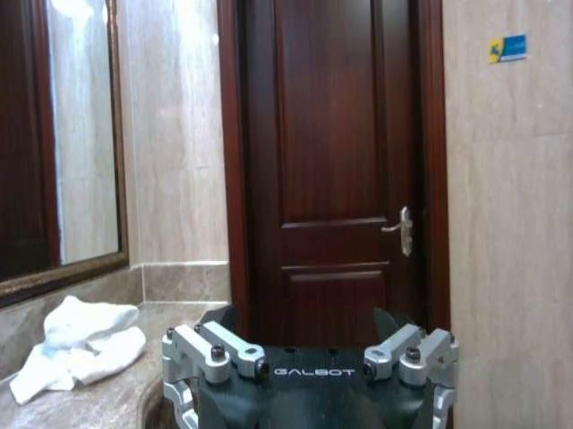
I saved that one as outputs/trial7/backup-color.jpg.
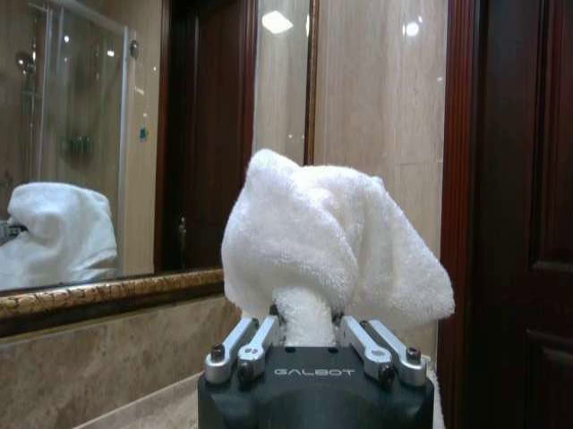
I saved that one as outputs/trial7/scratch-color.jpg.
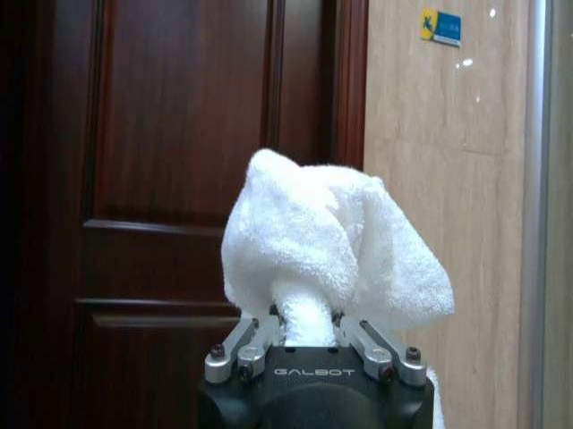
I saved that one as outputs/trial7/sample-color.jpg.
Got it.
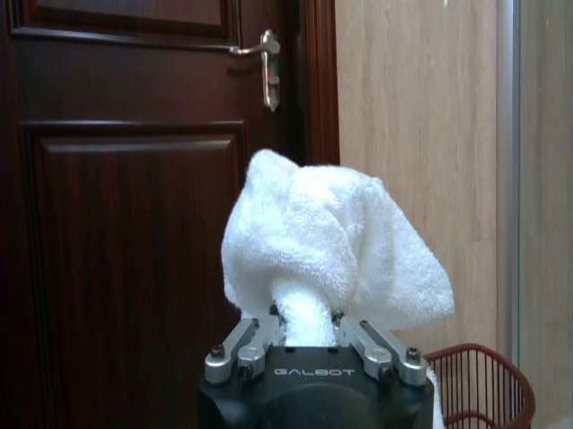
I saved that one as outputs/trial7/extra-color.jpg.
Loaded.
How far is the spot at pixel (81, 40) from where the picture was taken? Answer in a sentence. The spot at pixel (81, 40) has a depth from the camera of 623 millimetres.
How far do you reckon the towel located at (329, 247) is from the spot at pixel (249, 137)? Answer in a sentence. A string stretched from the towel located at (329, 247) to the spot at pixel (249, 137) would measure 580 millimetres.
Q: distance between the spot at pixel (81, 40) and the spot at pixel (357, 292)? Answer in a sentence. A straight line from the spot at pixel (81, 40) to the spot at pixel (357, 292) would be 717 millimetres long.
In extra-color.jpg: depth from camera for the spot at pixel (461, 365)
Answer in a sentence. The range from the camera to the spot at pixel (461, 365) is 783 millimetres.
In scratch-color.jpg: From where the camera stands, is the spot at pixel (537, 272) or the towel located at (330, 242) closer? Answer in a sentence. In the comparison between the spot at pixel (537, 272) and the towel located at (330, 242), the closer to the camera is the towel located at (330, 242).
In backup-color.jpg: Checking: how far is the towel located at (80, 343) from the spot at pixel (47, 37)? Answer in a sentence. From the towel located at (80, 343) to the spot at pixel (47, 37) it is 1074 millimetres.
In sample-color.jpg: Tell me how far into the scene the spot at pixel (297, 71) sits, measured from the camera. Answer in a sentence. The z-distance from the camera to the spot at pixel (297, 71) is 801 millimetres.
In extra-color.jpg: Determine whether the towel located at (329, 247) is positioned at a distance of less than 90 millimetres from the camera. no
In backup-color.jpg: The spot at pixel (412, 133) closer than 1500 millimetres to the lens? yes
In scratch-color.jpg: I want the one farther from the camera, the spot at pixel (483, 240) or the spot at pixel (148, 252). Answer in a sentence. Measured from the camera, the farther of the spot at pixel (483, 240) and the spot at pixel (148, 252) is the spot at pixel (148, 252).
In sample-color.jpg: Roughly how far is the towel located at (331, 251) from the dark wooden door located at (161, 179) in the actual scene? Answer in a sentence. A string stretched from the towel located at (331, 251) to the dark wooden door located at (161, 179) would measure 648 millimetres.
